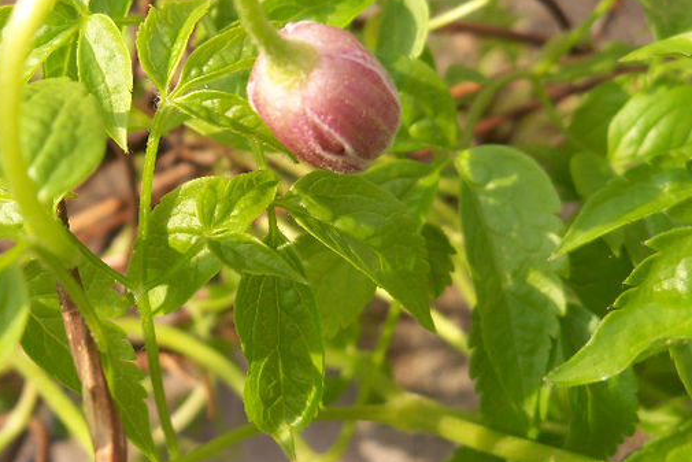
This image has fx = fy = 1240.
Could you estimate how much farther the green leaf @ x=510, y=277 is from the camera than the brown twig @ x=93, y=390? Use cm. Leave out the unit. 2.5
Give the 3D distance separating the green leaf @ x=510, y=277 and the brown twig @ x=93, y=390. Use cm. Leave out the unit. 6.4
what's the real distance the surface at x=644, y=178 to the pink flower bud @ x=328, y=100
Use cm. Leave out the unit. 4.7
